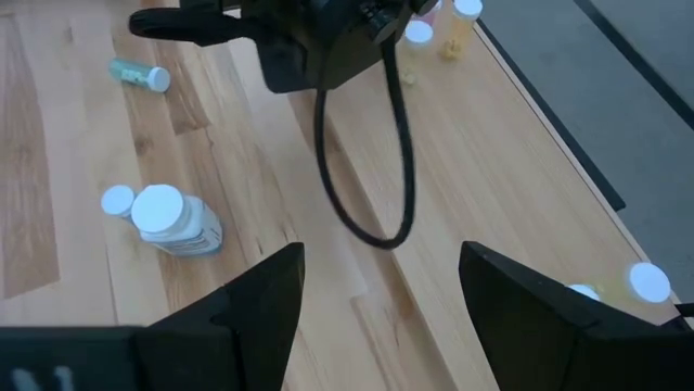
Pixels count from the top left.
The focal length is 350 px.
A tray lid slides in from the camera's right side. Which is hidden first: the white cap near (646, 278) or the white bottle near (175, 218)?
the white cap
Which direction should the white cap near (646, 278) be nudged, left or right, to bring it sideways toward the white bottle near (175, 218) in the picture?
left
